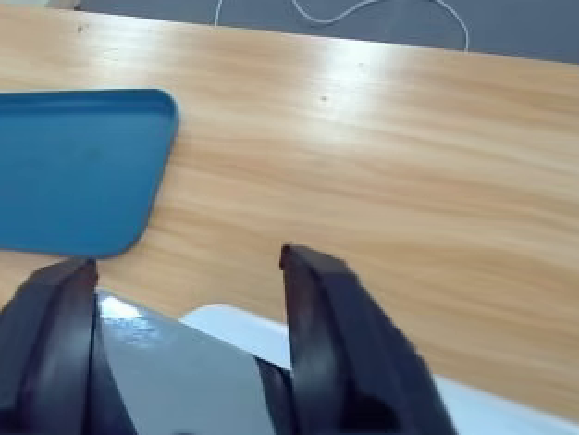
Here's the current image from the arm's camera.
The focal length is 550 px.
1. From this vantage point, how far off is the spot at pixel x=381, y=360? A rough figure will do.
The spot at pixel x=381, y=360 has a depth from the camera of 8 cm.
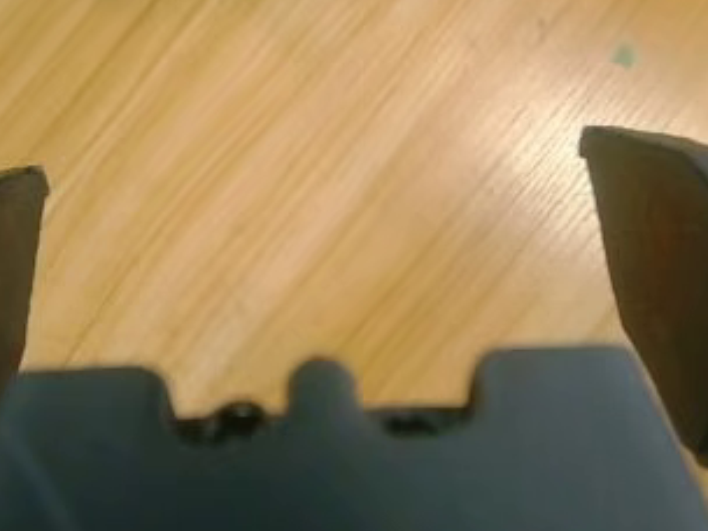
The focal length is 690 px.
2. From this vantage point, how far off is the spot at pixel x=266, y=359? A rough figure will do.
The spot at pixel x=266, y=359 has a depth from the camera of 25 cm.
